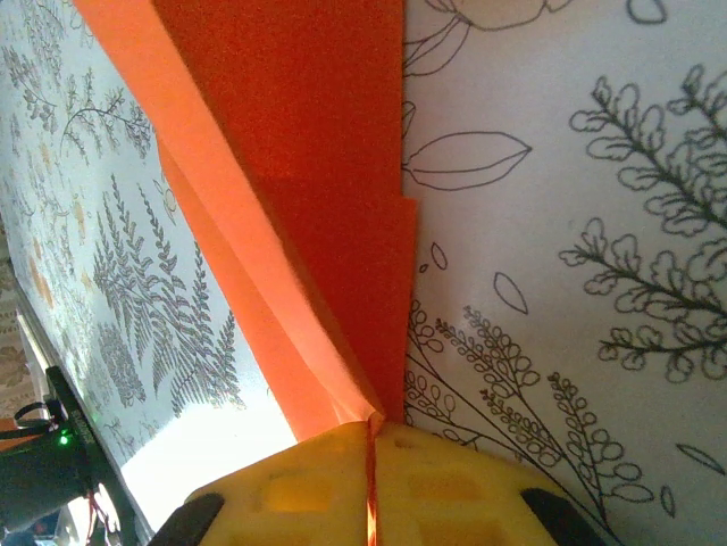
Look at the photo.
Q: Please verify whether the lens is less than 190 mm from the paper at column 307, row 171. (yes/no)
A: Yes.
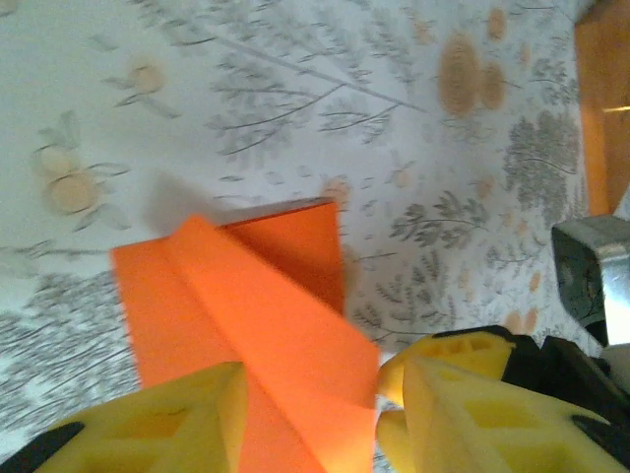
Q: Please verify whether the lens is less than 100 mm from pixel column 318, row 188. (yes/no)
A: No.
